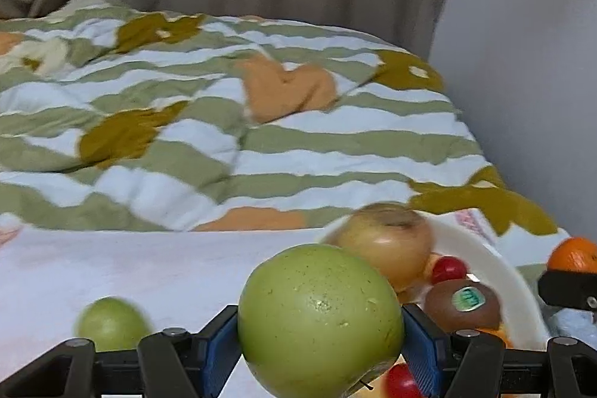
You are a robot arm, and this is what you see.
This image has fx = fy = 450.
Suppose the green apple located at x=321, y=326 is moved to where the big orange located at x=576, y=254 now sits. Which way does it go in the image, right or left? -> Right
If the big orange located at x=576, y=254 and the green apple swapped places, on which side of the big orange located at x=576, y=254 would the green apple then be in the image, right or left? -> Right
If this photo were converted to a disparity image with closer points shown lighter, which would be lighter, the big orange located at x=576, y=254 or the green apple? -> The green apple
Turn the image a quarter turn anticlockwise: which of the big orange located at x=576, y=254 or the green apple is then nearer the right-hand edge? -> The green apple
